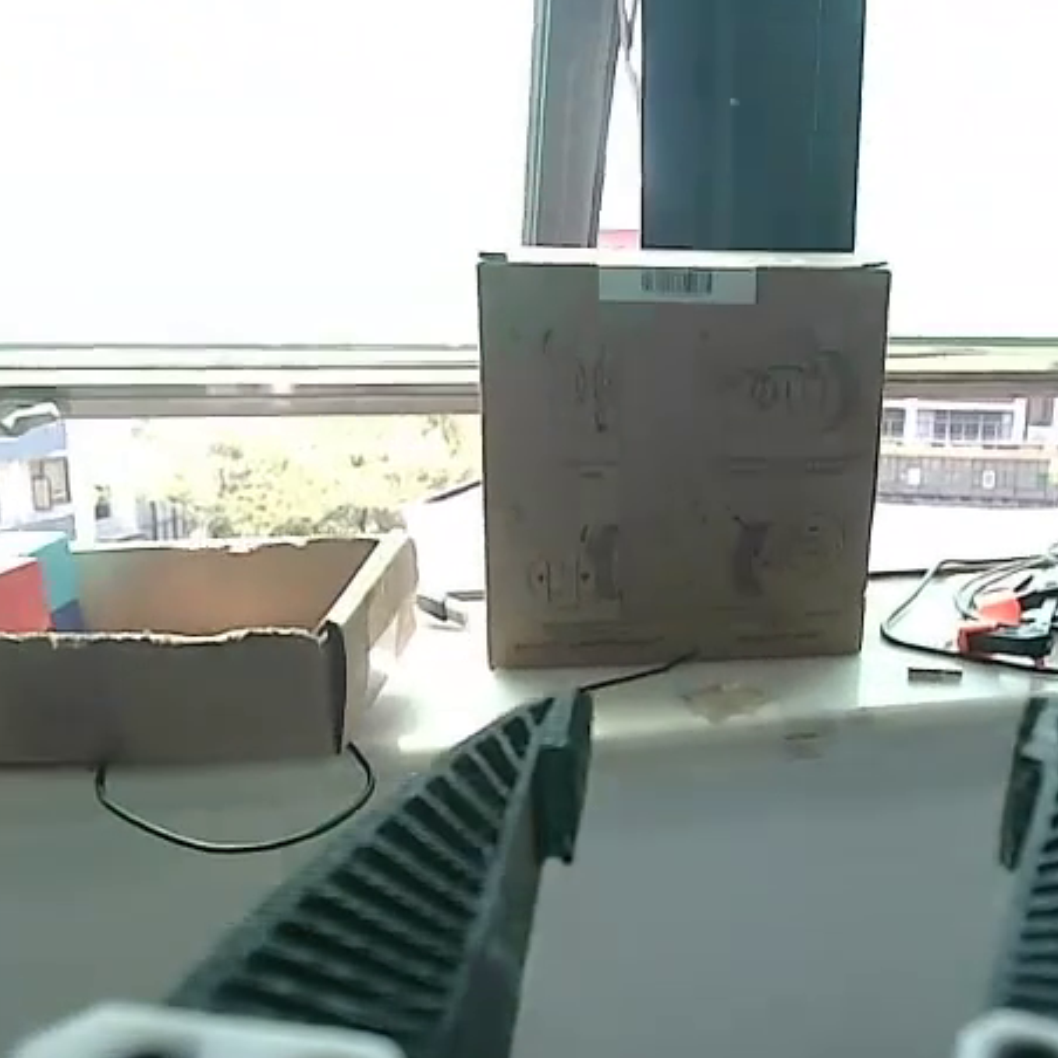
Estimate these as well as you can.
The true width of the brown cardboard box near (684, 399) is 180 mm.
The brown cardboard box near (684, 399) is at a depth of 471 mm.
